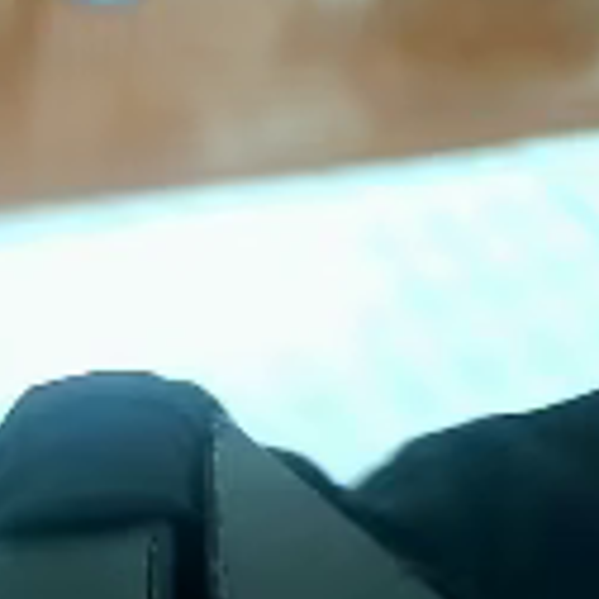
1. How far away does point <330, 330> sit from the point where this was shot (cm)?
85.0 cm
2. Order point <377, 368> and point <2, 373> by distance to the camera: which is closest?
Point <2, 373>
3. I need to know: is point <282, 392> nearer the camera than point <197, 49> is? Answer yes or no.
Yes
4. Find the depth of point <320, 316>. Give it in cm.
85.7 cm
